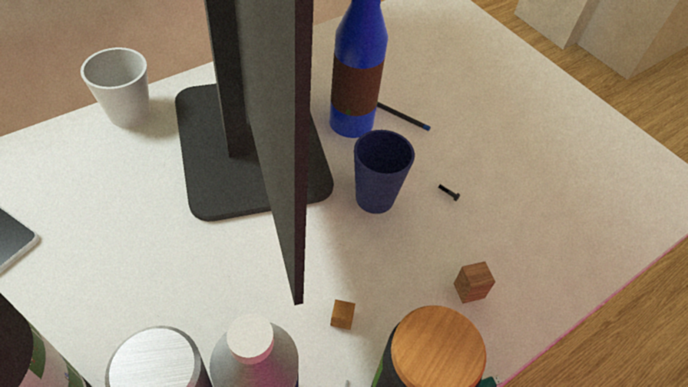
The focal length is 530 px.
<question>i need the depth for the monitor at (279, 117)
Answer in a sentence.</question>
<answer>It's 0.331 m away.</answer>
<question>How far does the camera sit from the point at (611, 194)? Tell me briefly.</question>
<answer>0.667 m, roughly.</answer>
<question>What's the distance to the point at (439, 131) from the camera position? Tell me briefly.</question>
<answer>Maybe 0.710 m.</answer>
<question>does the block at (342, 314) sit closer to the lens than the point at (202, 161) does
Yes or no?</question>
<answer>yes</answer>
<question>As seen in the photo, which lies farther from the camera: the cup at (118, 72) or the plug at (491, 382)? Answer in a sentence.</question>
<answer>The cup is further.</answer>
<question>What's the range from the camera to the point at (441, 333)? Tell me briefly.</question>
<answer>Roughly 0.391 m.</answer>
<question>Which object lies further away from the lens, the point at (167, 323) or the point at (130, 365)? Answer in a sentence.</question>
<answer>The point at (167, 323) is further.</answer>
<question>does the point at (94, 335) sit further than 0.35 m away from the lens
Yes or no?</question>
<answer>yes</answer>
